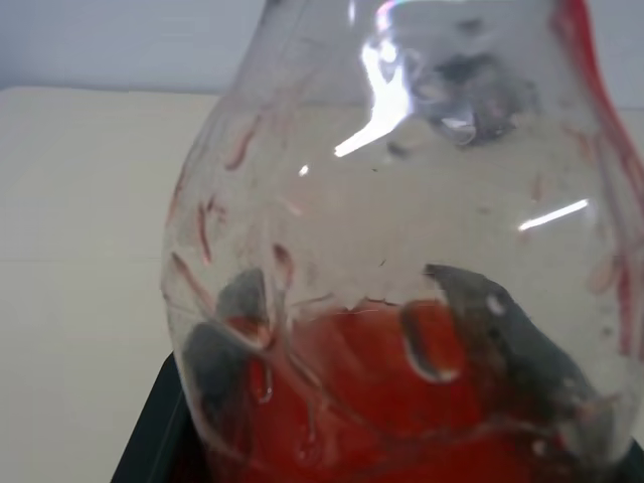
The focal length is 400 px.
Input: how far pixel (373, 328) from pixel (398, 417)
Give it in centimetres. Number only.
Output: 4.3
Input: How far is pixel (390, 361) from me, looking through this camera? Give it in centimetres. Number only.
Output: 10.2
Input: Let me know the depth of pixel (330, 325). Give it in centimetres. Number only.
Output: 12.2
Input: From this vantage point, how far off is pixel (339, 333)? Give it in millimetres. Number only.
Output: 114
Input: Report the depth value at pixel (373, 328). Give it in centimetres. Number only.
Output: 12.1
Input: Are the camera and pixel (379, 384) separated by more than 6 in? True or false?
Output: False
